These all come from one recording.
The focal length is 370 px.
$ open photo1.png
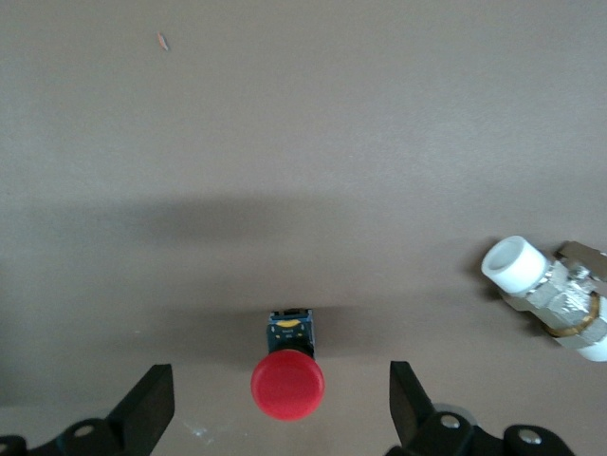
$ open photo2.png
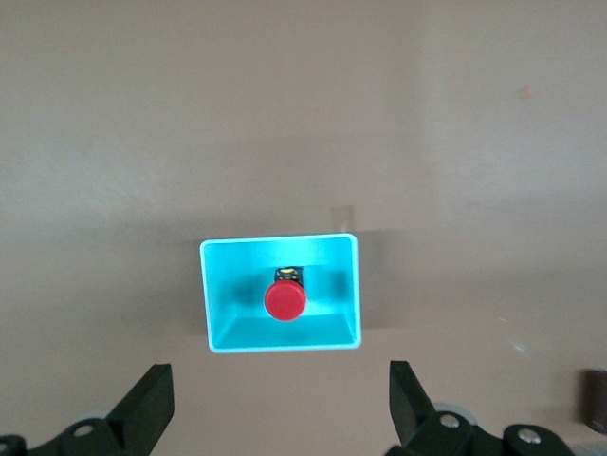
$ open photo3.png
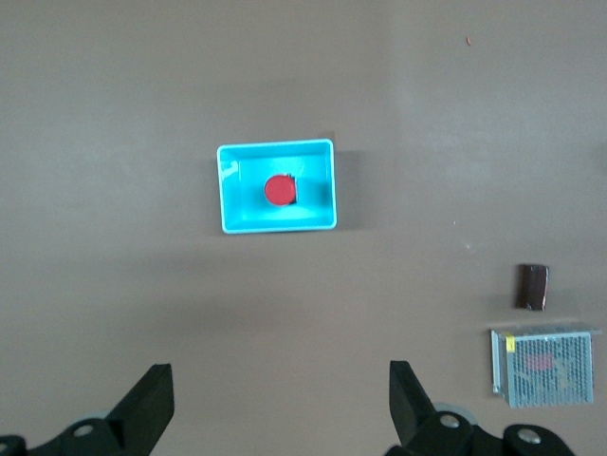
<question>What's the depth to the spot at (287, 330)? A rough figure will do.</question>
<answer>54 cm</answer>
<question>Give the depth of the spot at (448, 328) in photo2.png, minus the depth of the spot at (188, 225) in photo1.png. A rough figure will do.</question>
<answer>15 cm</answer>
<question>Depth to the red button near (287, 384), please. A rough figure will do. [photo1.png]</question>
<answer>19 cm</answer>
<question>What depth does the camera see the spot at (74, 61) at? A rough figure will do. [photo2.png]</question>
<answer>39 cm</answer>
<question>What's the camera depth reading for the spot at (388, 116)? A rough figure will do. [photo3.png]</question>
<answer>50 cm</answer>
